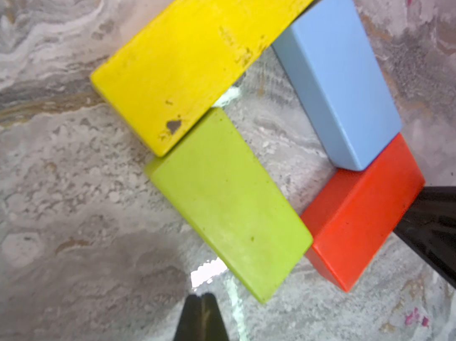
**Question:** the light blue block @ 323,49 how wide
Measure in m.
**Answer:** 0.032 m

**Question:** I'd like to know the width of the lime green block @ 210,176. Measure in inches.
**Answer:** 1.2 in

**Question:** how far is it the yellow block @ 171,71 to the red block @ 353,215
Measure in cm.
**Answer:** 8.7 cm

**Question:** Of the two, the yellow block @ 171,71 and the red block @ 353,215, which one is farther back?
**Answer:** the red block

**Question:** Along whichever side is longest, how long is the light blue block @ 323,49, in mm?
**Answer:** 60 mm

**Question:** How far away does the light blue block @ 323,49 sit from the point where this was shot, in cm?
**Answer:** 10.0 cm

